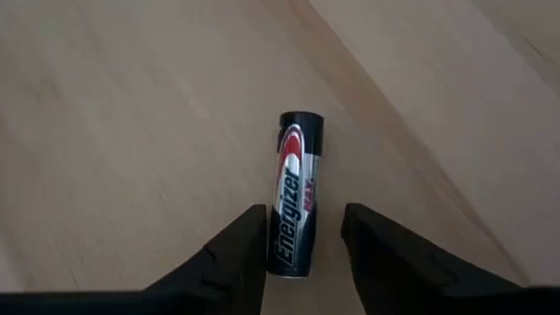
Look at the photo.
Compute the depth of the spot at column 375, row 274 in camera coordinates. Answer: 8.3cm
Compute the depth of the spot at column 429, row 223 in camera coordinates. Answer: 9.6cm
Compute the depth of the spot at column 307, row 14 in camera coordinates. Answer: 10.9cm
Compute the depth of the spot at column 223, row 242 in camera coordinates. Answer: 7.6cm
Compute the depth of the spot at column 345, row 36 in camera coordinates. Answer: 10.7cm
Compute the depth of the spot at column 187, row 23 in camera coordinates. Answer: 11.2cm
